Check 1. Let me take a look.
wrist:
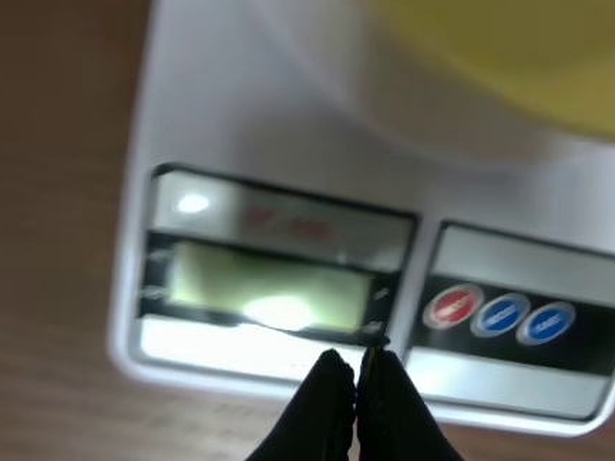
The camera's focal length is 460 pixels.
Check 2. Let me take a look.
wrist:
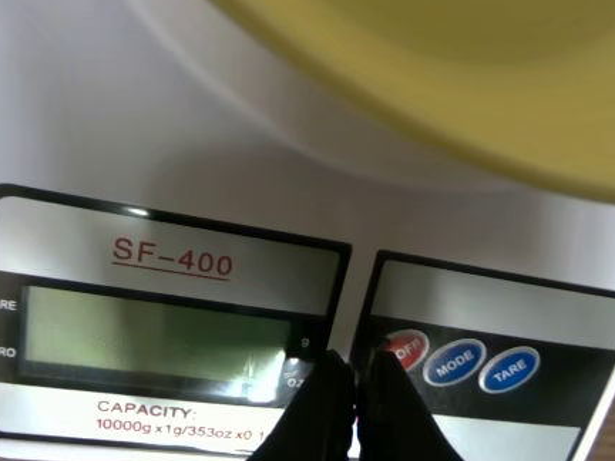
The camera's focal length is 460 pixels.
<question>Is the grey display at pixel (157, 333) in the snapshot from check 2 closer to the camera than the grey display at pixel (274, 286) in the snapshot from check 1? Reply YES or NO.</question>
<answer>YES</answer>
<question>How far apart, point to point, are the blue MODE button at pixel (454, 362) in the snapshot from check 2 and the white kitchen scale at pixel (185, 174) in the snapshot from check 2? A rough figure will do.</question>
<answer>7 centimetres</answer>
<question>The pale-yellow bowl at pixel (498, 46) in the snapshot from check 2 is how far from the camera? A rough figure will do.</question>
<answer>9 centimetres</answer>
